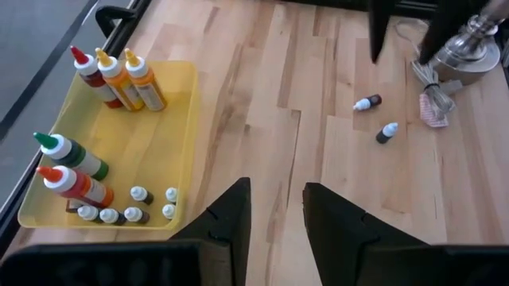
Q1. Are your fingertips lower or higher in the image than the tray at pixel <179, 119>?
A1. lower

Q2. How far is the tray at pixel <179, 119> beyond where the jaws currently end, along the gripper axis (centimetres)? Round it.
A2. 32 centimetres

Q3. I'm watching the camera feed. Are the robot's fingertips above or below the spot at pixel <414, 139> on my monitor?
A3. below

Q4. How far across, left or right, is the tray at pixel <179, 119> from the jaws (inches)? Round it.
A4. 6 inches to the left

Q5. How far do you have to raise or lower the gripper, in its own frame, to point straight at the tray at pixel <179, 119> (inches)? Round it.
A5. 2 inches down

